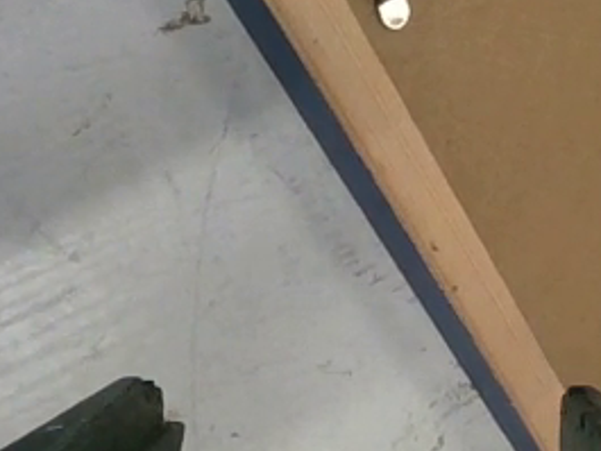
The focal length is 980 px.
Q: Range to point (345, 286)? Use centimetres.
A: Approximately 23.6 cm.
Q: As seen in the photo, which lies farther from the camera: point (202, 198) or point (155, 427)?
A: Point (202, 198) is the more distant one.
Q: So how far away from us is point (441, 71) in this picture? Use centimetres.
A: 22.0 cm from the camera.
